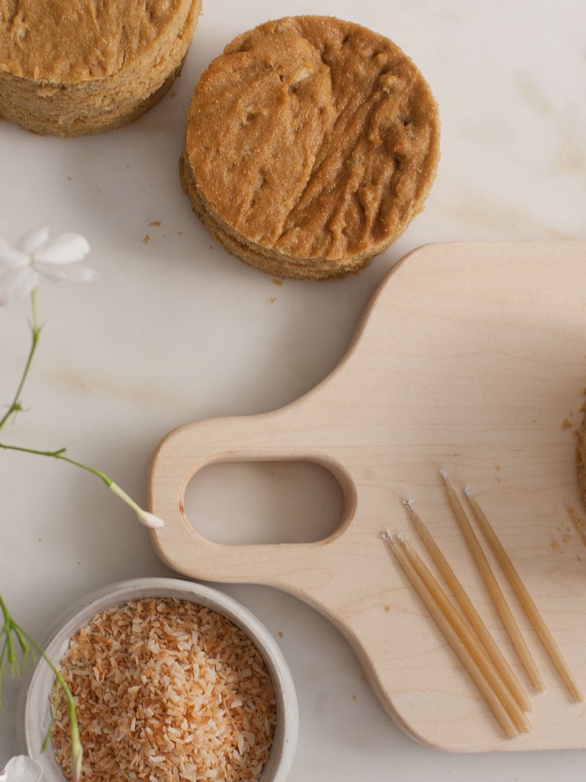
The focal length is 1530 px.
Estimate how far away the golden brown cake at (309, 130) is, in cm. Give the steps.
Endpoints: (309, 16), (309, 278)
True span ~ 8.2 cm
Span in the image = 278 - 16 = 262 px
Depth = focal length * true span / span in the image = 1530 * 8.2 / 262 = 47.9 cm
